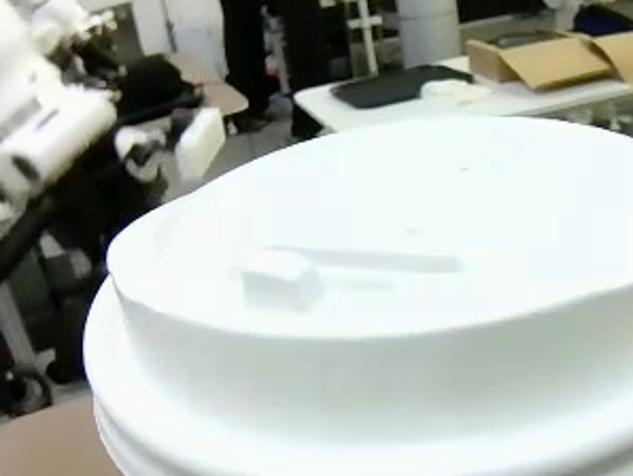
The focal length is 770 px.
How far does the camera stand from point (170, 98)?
82.39 inches

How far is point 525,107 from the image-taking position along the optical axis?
5.461 feet

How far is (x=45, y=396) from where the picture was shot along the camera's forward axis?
7.132 feet

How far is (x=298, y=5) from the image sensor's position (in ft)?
13.750

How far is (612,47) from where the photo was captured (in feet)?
5.796

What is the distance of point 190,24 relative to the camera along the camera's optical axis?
606.3 cm

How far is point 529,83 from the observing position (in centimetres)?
171.6

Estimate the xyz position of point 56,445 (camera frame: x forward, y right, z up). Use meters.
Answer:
(0.868, -0.314, -0.241)

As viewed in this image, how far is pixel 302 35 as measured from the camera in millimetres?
4284

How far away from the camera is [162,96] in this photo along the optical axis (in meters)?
2.086
